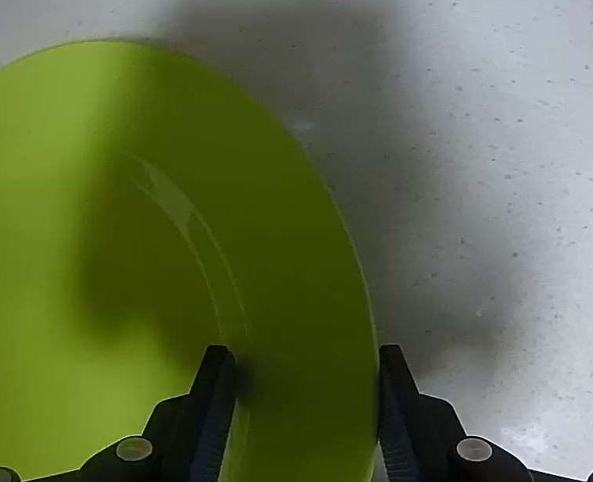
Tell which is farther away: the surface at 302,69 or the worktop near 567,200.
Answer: The surface at 302,69.
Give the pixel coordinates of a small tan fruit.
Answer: Not in this picture.
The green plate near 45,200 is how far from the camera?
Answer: Approx. 14.6 cm.
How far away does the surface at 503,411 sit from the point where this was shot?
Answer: Approx. 11.0 cm.
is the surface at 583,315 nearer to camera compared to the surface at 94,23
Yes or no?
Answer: Yes.
